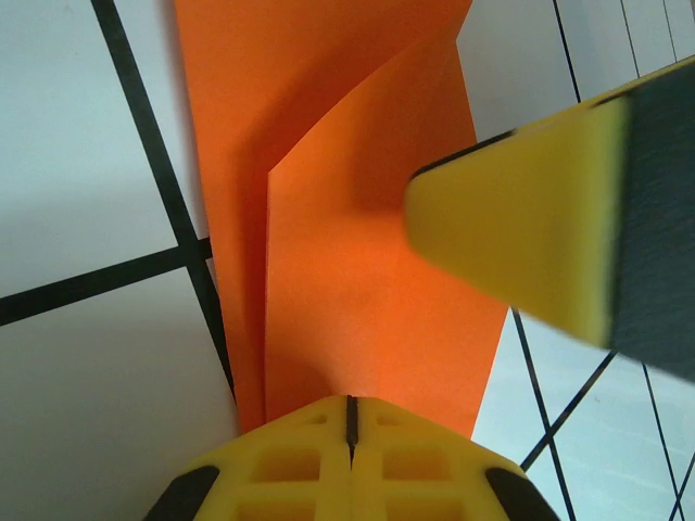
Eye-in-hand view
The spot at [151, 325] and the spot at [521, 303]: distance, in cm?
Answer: approx. 6.3cm
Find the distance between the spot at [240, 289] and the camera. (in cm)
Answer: approx. 8.5cm
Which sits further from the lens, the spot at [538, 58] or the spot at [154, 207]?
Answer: the spot at [538, 58]
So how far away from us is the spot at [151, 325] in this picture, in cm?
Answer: approx. 7.6cm
